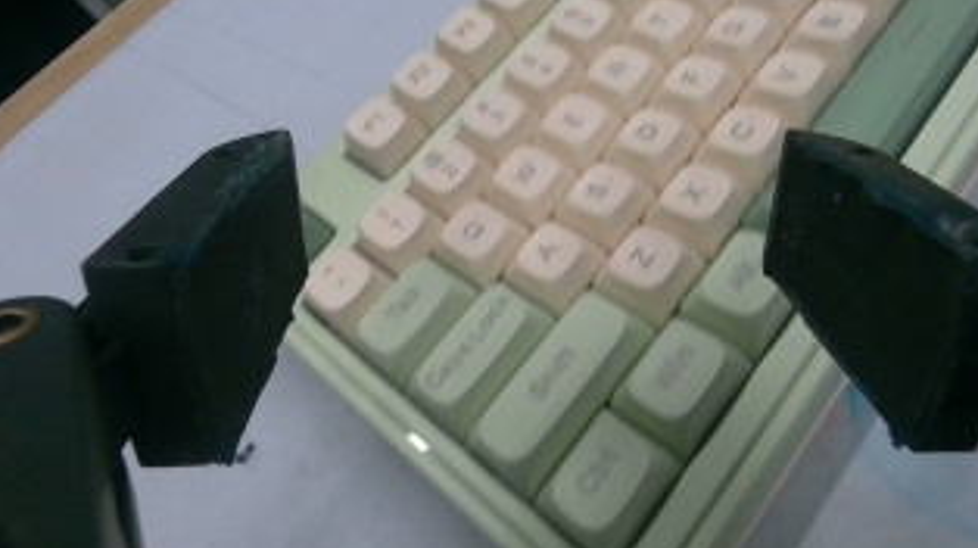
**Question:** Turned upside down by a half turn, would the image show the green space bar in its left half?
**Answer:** yes

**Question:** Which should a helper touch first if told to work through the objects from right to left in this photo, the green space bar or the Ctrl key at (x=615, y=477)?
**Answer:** the green space bar

